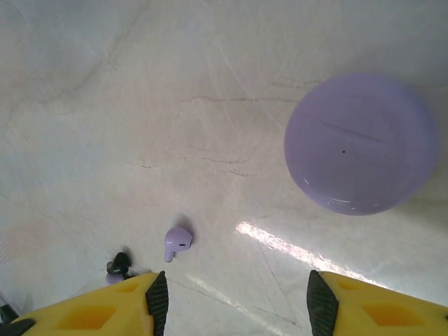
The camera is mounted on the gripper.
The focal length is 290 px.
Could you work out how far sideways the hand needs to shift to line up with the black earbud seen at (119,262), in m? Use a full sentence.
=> The left/right displacement of the black earbud seen at (119,262) relative to the tool tip is 0.088m to the left.
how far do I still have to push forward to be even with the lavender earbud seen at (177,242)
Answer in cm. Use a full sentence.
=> Along where the gripper points, the separation between its tips and the lavender earbud seen at (177,242) is 7.1cm.
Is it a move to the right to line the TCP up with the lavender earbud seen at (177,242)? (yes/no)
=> no
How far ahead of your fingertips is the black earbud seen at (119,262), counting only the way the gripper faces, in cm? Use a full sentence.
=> The gripper's remaining advance to be level with the black earbud seen at (119,262) is 10.2cm.
